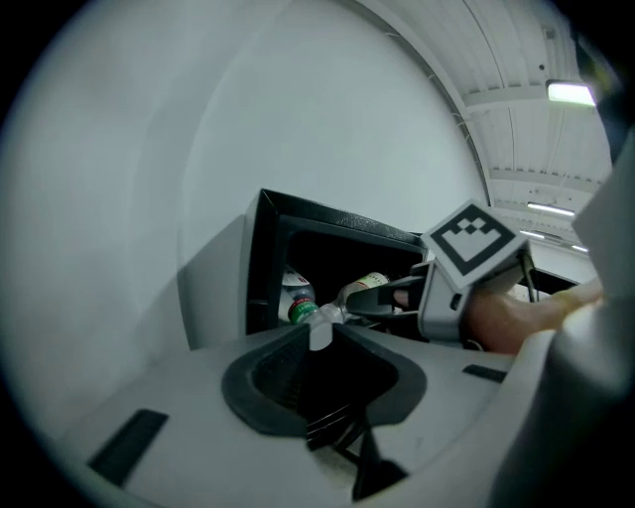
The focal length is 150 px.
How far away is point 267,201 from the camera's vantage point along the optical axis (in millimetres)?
129

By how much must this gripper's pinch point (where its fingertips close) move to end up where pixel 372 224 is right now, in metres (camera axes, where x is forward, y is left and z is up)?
(0.090, -0.064, 0.091)

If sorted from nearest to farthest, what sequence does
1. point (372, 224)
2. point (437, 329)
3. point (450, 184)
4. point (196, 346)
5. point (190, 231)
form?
1. point (437, 329)
2. point (372, 224)
3. point (190, 231)
4. point (196, 346)
5. point (450, 184)

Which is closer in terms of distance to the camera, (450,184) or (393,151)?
(393,151)

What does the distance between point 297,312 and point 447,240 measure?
182 mm

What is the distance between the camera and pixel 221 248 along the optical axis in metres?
0.407

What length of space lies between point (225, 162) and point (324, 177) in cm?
33.5

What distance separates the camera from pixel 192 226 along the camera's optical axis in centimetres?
35.3

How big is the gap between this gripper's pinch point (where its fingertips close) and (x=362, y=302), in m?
0.060

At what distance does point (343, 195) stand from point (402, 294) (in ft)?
1.700

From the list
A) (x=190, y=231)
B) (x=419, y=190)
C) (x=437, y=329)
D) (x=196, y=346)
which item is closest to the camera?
(x=437, y=329)

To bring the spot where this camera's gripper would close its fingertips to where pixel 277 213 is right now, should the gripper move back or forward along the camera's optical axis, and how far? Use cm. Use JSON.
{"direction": "forward", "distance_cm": 2.5}

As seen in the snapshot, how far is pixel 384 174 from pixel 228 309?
0.882m

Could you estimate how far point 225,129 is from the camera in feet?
1.067

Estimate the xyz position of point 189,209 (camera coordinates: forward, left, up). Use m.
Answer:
(0.336, 0.373, 0.119)

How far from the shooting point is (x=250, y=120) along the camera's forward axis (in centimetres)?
35.1

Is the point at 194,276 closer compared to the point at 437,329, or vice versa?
the point at 437,329

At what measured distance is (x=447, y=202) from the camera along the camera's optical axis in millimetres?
1131

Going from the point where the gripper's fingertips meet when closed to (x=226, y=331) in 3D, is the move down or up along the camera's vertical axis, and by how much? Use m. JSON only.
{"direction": "down", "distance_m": 0.241}

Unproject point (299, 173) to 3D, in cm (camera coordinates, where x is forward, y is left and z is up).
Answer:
(47.0, 7.3, 26.7)

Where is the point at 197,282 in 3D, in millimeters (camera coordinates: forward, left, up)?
(387, 383, -96)

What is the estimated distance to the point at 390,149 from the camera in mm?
647

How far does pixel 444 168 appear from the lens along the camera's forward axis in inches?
39.31

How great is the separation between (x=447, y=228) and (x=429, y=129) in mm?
1377

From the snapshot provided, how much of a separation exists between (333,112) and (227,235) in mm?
611

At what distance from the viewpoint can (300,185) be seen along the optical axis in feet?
1.583
